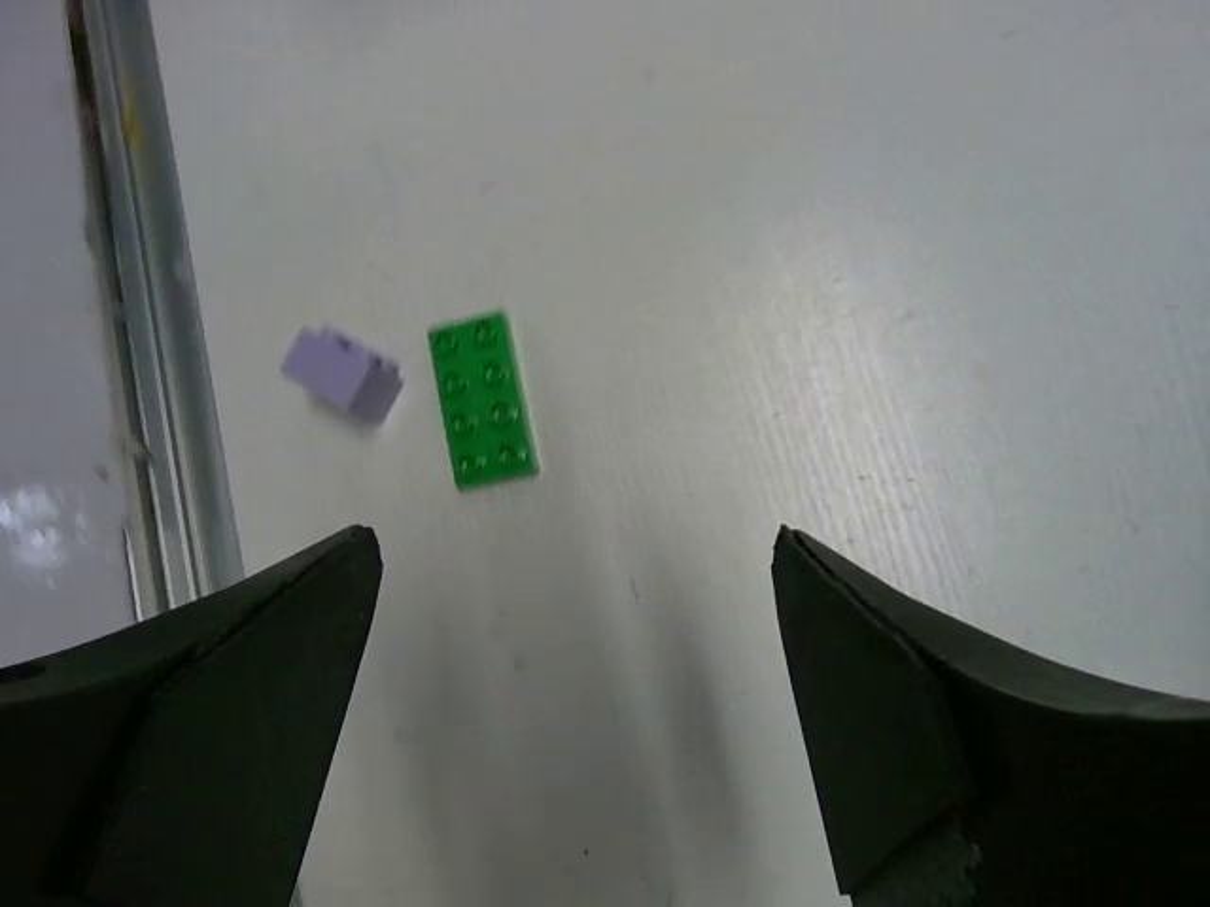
Question: What distance separates the green lego from the camera?
Answer: 28.7 cm

Question: What does the green lego measure across?
Answer: 3.2 cm

Question: What length does the green lego have?
Answer: 6.4 cm

